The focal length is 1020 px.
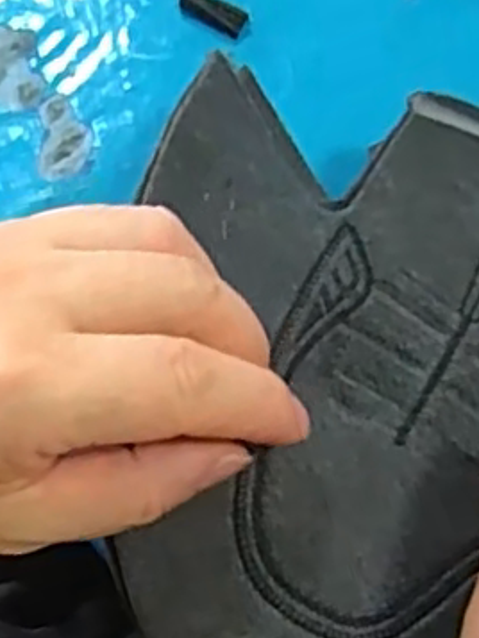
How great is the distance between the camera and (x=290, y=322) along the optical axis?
28.6cm

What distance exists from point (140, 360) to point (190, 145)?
0.095 meters

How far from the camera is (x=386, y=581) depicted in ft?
0.892

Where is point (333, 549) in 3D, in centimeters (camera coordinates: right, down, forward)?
(2.5, 6.1, 27.3)

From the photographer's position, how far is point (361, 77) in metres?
0.369

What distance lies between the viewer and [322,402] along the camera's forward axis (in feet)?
0.922

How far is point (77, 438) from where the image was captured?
0.218 meters

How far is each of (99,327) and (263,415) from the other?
44 mm

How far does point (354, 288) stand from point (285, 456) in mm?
52

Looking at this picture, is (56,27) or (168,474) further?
(56,27)

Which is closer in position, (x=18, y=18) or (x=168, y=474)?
(x=168, y=474)

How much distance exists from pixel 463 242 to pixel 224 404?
0.103 metres

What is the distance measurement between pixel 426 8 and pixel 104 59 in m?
0.120

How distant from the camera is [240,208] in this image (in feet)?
0.962

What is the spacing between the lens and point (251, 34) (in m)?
0.372

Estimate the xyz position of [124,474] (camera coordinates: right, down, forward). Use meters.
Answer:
(-0.027, 0.036, 0.240)

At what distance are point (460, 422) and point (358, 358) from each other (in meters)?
0.033

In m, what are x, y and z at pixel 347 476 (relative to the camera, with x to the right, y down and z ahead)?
(0.029, 0.042, 0.277)

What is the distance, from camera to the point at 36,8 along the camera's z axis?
37.3cm

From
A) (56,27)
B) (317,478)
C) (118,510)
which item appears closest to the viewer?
(118,510)

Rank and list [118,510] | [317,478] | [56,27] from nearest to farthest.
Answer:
[118,510] → [317,478] → [56,27]

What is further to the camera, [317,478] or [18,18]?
[18,18]

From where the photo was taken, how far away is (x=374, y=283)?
0.953 feet
